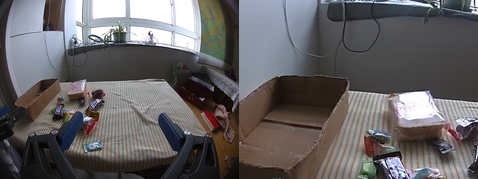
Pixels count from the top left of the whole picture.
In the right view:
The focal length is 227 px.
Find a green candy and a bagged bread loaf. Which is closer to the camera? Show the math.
Green candy: at (367, 172), depth ~ 29.4 cm
Bagged bread loaf: at (415, 116), depth ~ 37.8 cm
Depths: 29.4 < 37.8
Closer to the camera: green candy
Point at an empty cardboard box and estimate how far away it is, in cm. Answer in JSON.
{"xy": [272, 141], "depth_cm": 34.0}
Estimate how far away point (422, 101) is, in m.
0.408
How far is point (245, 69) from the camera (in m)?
0.417
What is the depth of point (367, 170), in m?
0.298
